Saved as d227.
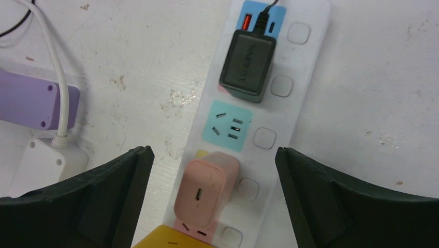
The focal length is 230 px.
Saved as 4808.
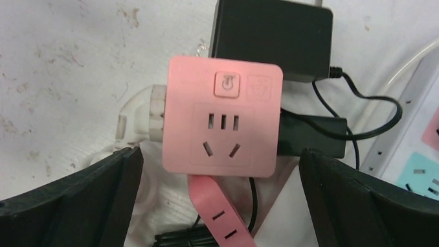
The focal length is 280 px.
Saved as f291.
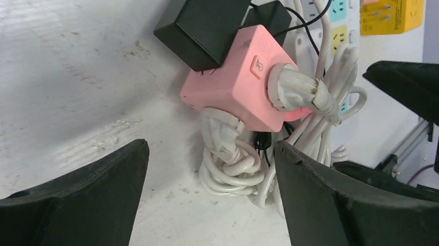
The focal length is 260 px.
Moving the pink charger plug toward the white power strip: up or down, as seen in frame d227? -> Up.
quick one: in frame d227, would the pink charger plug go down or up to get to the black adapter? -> Up.
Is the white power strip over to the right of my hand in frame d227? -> Yes.
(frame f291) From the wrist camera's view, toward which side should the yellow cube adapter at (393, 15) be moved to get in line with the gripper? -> Left.
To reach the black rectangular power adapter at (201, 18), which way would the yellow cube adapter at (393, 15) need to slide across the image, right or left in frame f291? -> Left.
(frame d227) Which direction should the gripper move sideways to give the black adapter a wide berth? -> Left.
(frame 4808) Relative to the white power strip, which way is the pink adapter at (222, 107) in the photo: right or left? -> Left.
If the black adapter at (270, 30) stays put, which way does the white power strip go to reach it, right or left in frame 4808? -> Left.
